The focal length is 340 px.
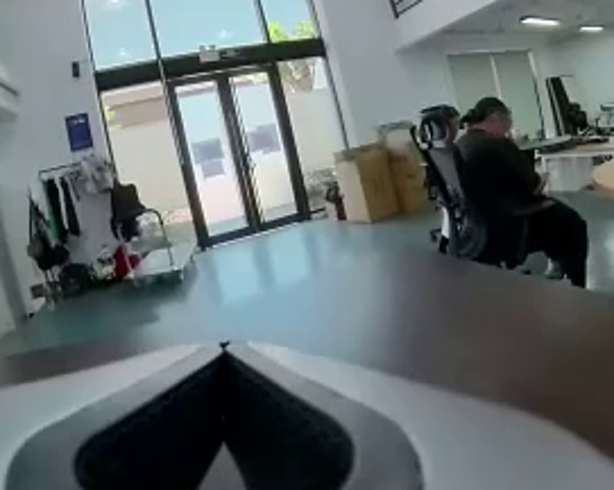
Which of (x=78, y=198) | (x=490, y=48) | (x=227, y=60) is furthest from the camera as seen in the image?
(x=490, y=48)

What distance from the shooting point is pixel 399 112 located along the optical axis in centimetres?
539.8

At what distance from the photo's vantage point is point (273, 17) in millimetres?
4515

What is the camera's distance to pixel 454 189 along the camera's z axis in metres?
1.856

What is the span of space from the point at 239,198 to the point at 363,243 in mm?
1975

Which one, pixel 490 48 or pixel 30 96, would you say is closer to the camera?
pixel 30 96

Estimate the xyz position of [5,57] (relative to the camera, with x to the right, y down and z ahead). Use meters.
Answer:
(-3.689, -2.229, 2.767)

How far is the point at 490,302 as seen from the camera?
73.2 centimetres

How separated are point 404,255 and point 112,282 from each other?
3.721 m

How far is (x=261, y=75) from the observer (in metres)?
4.618

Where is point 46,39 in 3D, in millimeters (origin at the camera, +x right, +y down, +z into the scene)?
(-3213, -2518, 2972)

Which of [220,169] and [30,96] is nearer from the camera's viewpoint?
[30,96]

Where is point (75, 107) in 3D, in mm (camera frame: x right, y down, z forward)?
(-2813, -1630, 3339)

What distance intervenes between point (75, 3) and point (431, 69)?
5.811 metres

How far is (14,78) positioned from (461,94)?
7.266 m

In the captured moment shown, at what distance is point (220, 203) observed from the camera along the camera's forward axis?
4696 millimetres

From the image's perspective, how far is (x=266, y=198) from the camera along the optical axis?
4.973 m

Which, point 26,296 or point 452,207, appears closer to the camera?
point 452,207

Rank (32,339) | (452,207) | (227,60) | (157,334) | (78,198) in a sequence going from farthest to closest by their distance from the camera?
(227,60)
(78,198)
(32,339)
(452,207)
(157,334)

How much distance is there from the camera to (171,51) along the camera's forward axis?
12.985ft

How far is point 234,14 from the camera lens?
425.8 centimetres

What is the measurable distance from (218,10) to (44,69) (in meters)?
2.661

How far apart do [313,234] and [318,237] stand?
101 millimetres
